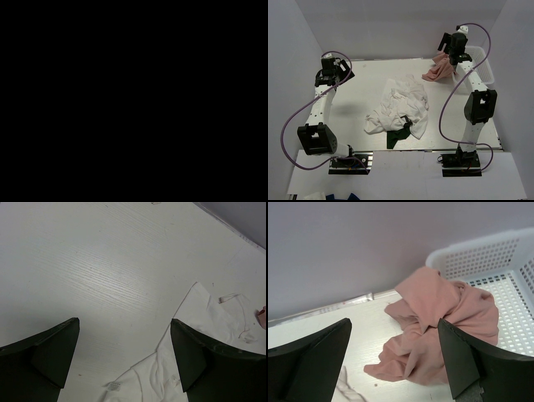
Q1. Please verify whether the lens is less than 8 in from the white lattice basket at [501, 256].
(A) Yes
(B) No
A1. B

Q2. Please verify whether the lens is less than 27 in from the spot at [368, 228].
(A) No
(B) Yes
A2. B

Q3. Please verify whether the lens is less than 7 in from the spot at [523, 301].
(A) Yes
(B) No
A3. B

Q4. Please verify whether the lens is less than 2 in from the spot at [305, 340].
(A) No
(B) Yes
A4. A

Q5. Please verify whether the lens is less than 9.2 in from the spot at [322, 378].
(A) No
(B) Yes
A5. B

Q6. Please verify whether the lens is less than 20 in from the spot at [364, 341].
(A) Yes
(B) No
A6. A

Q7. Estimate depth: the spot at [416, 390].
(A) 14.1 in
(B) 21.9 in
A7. A

